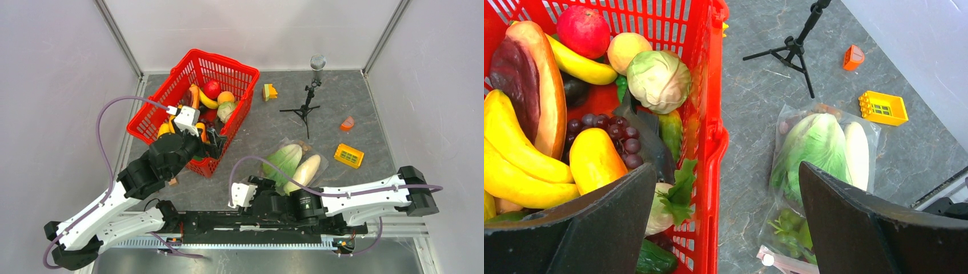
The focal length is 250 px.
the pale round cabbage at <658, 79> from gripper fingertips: 24.0 cm
